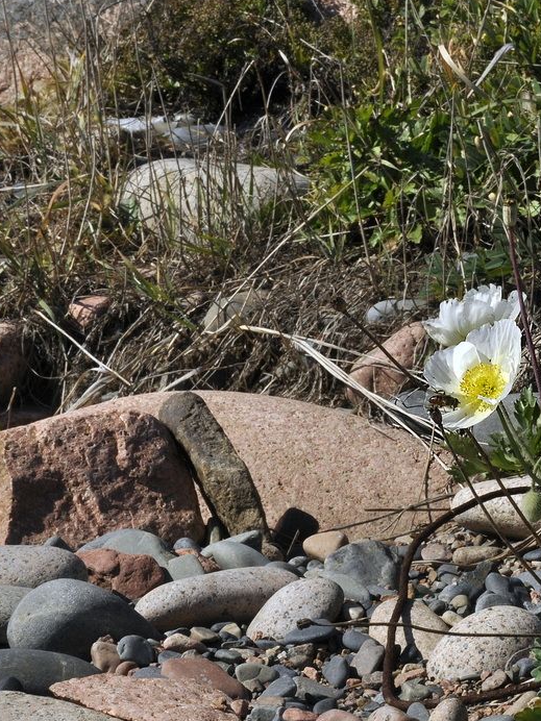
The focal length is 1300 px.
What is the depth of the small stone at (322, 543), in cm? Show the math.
Endpoints: (306, 556), (342, 531)
Real span ≈ 12.9 cm
Span in pixels = √((342 − 306)² + (556 − 531)²) = 44 px
Depth = focal length × real span / span in pixels = 1300 × 12.9 / 44 = 381.1 cm
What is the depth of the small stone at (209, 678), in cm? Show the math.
Endpoints: (160, 662), (246, 690)
Real span ≈ 20.6 cm
Span in pixels = √((246 − 160)² + (690 − 662)²) = 90 px
Depth = focal length × real span / span in pixels = 1300 × 20.6 / 90 = 297.6 cm
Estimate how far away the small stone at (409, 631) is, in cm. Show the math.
Endpoints: (375, 607), (436, 647)
Real span ≈ 18.1 cm
Span in pixels = √((436 − 375)² + (647 − 607)²) = 73 px
Depth = focal length × real span / span in pixels = 1300 × 18.1 / 73 = 322.3 cm
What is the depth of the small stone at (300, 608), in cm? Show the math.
Endpoints: (247, 627), (343, 597)
Real span ≈ 25.6 cm
Span in pixels = √((343 − 247)² + (627 − 597)²) = 101 px
Depth = focal length × real span / span in pixels = 1300 × 25.6 / 101 = 329.5 cm
